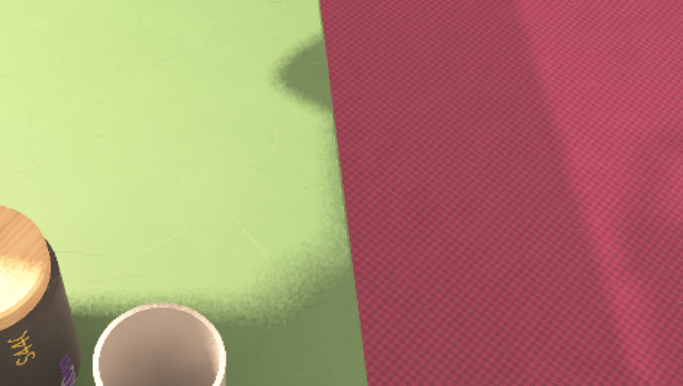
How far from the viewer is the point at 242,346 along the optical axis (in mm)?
587

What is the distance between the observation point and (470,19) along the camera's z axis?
2170 mm

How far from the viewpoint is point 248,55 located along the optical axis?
0.76 metres

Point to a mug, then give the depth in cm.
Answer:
[163, 382], 55.1 cm

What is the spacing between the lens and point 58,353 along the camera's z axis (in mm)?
506

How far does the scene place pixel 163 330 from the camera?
0.50 meters
